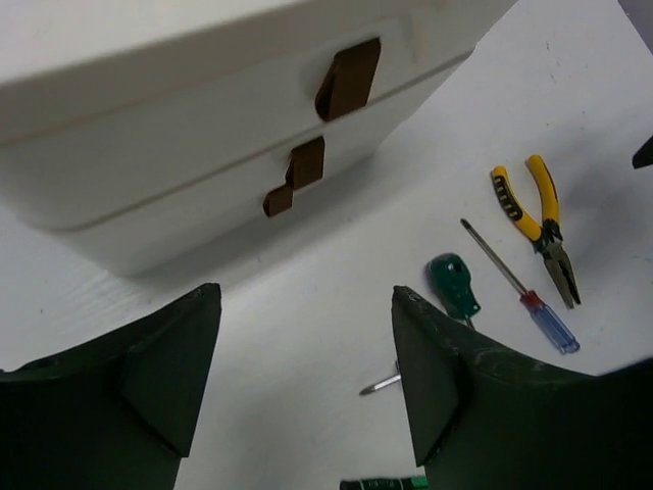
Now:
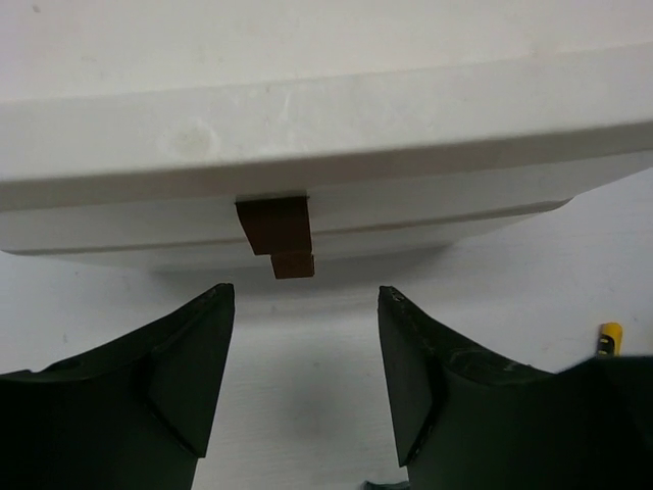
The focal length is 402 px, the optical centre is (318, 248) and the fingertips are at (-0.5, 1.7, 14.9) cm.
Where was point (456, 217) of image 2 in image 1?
[406, 87]
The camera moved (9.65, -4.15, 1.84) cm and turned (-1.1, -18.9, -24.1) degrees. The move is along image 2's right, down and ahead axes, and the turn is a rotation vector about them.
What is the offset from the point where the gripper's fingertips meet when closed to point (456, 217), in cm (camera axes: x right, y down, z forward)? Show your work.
Same point in image 1: (406, 87)
Lens distortion: small
With the camera's turn undone = (406, 87) rotated by (1.1, 18.9, 24.1) degrees = (635, 139)
Disparity in x = 635 - 456 = 179 px
Pixels from centre = 635 - 318 = 317 px
Depth = (focal length * move right - pixels from centre * move ahead) / disparity = (402 * 9.65 - 317 * 1.84) / 179 = (3879.3 - 583.28) / 179 = 3296.02 / 179 = 18.4 cm
Right of the camera = (x - centre x) * depth / focal length = (456 - 318) * 18.4 / 402 = 6.3 cm
Down from the camera = (y - centre y) * depth / focal length = (217 - 248) * 18.4 / 402 = -1.4 cm
Offset = (right, down, depth) - fingertips = (6.3, -1.4, 18.4) - (-0.5, 1.7, 14.9) = (6.8, -3.1, 3.5) cm
Is that point where the fingertips would close? no
